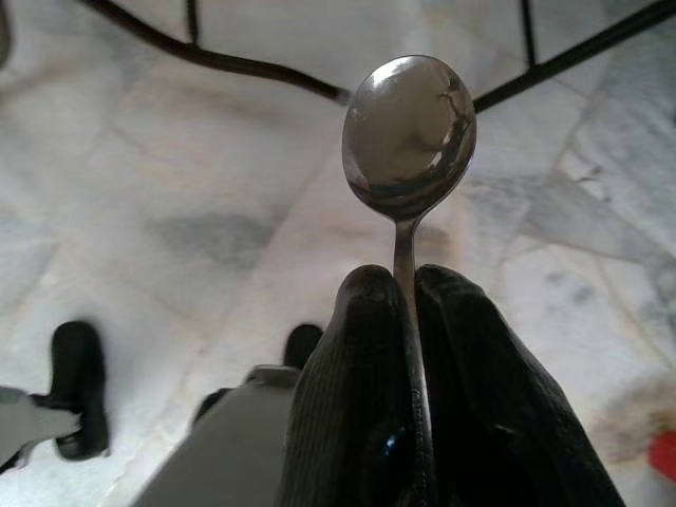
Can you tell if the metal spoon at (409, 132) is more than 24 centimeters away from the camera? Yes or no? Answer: no
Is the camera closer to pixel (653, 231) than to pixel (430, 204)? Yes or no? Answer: no
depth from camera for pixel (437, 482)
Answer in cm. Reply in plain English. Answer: About 6.2 centimeters.
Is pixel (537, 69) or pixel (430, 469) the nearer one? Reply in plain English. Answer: That's pixel (430, 469).
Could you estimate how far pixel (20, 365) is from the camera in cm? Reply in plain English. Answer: The depth is 63.8 centimeters.
